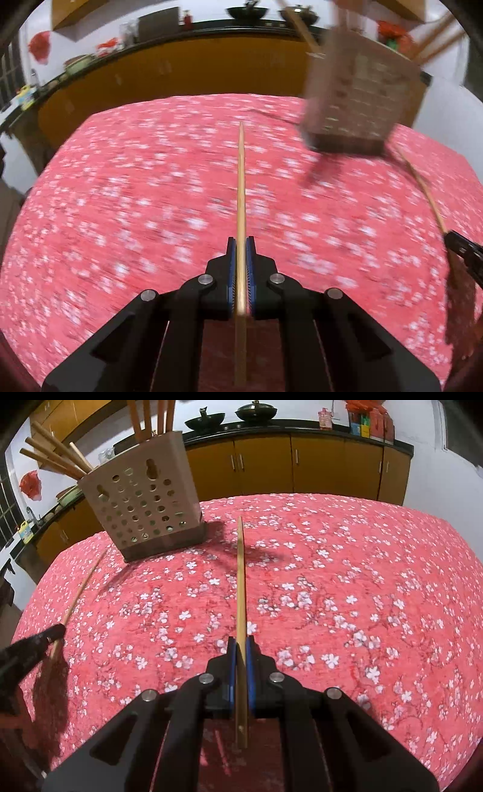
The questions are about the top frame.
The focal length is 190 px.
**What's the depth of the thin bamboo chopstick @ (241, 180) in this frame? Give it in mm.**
144 mm

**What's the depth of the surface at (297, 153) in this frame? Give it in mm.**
196 mm

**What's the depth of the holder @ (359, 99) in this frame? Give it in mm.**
145 mm

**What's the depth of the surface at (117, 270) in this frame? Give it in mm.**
113 mm

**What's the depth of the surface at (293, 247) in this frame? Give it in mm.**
129 mm

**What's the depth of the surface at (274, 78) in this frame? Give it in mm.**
1094 mm

